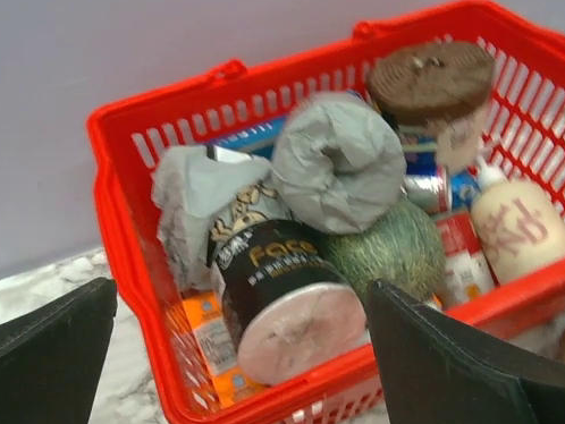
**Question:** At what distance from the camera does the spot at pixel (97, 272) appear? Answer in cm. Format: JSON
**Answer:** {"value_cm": 58.1}

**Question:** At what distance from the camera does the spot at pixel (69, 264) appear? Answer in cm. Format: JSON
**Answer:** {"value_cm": 59.2}

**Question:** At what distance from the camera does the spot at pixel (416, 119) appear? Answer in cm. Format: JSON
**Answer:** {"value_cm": 44.2}

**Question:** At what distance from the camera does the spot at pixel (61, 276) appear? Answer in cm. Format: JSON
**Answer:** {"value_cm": 58.0}

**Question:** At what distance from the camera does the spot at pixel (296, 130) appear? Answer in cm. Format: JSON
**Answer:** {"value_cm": 35.5}

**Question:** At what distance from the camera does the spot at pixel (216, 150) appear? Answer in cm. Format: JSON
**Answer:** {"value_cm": 42.9}

